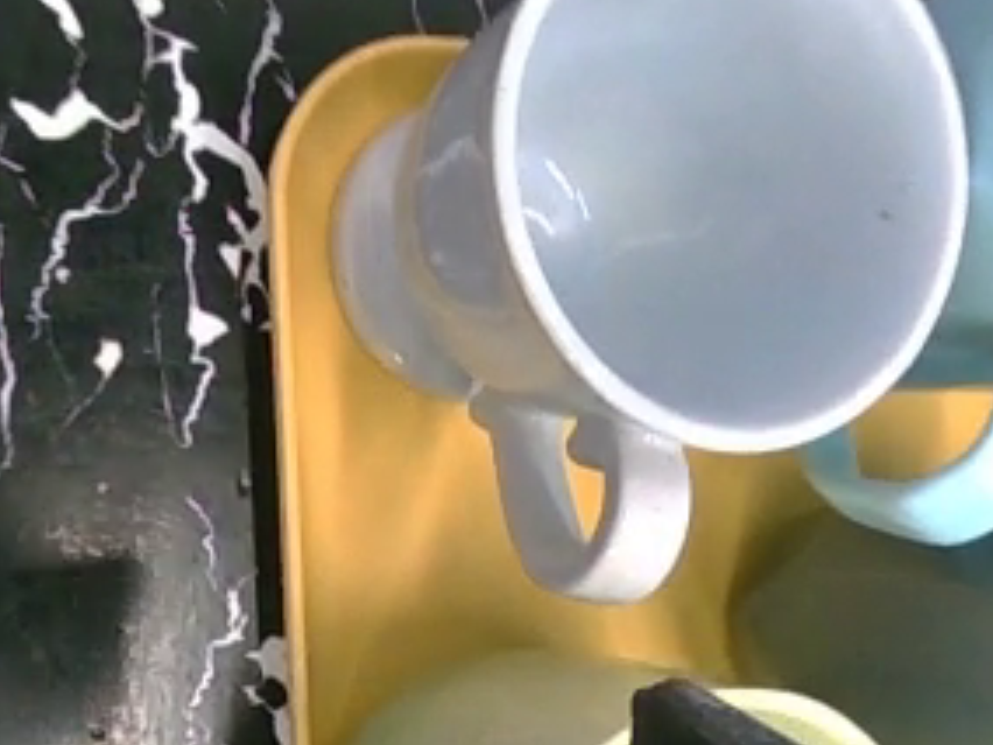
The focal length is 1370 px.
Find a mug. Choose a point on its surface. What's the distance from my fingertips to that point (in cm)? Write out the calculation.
Where the fingertips would meet: pixel (284, 711), depth ~ 14.9 cm
Mug: pixel (666, 222), depth ~ 26.0 cm
Forward = object depth - fingertip depth = 26.0 - 14.9 = 11.1 cm
Right of the fingertips ~ 7.1 cm
Down from the fingertips ~ -7.9 cm
Straight-line distance = sqrt(forward**2 + right**2 + down**2) = sqrt(11.1**2 + 7.1**2 + (-7.9)**2) = 15.4 cm
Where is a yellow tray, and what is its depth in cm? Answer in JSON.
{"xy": [403, 582], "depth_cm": 29.0}
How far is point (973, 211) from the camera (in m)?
0.22
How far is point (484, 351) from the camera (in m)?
0.23
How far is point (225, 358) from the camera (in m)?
0.28
